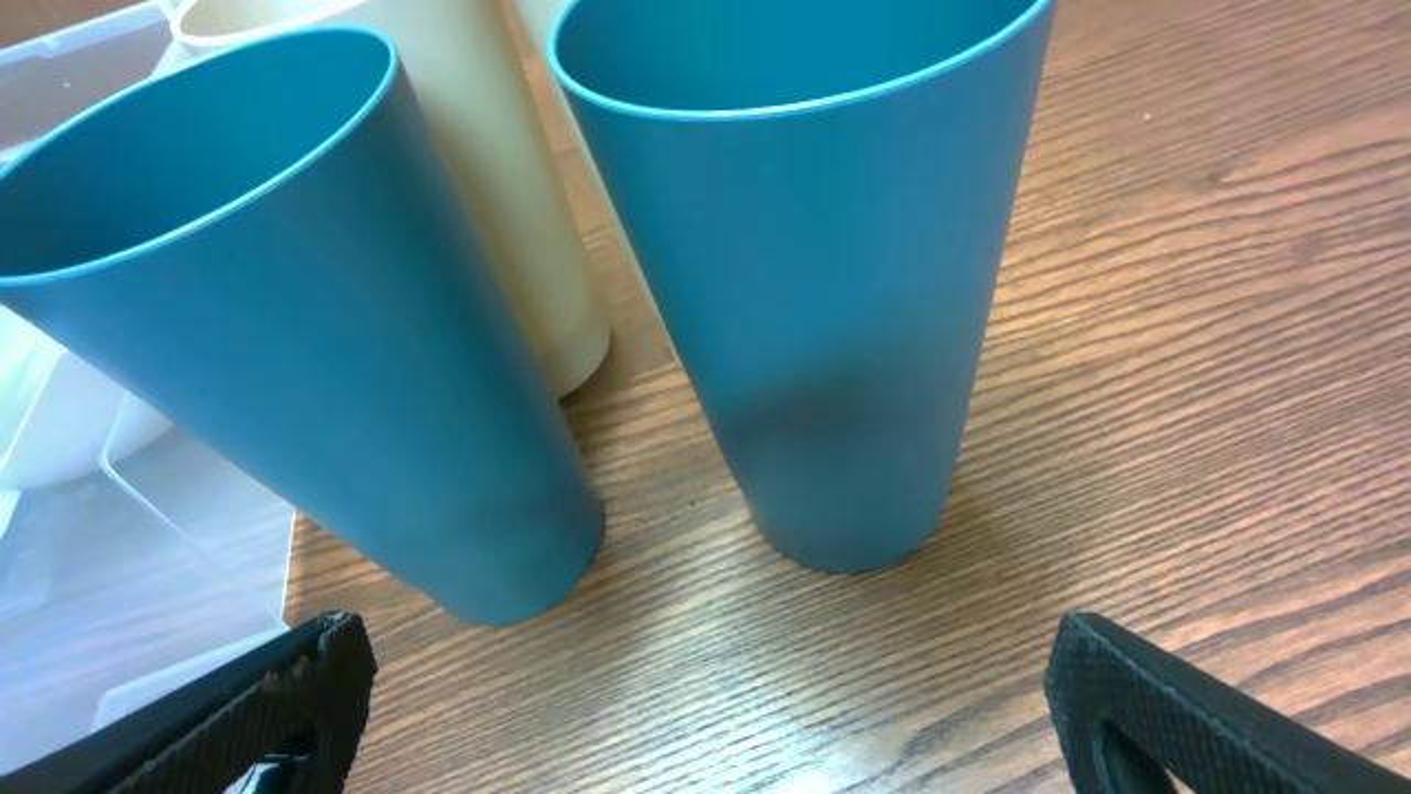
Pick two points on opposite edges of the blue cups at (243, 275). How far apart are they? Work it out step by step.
True size: about 13.1 cm
Edge pixels: (154, 80), (372, 558)
Size in the image = sqrt((372 - 154)^2 + (558 - 80)^2) = 525 px
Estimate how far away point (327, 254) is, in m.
0.131
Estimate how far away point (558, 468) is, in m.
0.224
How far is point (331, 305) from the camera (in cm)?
13.6
